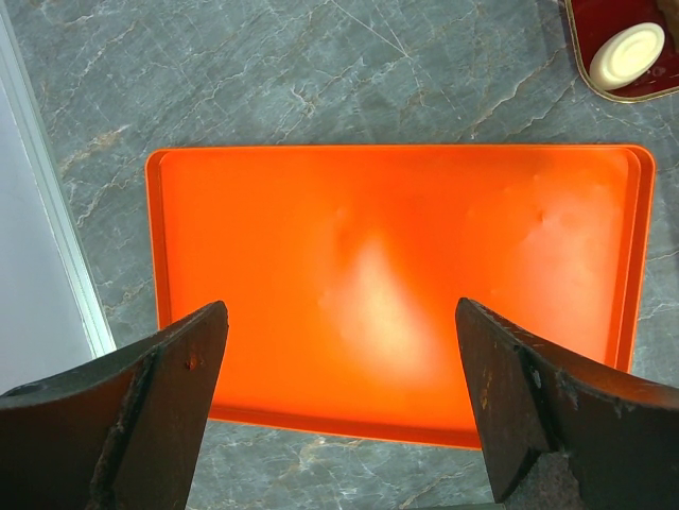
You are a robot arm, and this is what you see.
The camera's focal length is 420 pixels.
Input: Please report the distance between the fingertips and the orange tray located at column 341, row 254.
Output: About 14.0 cm
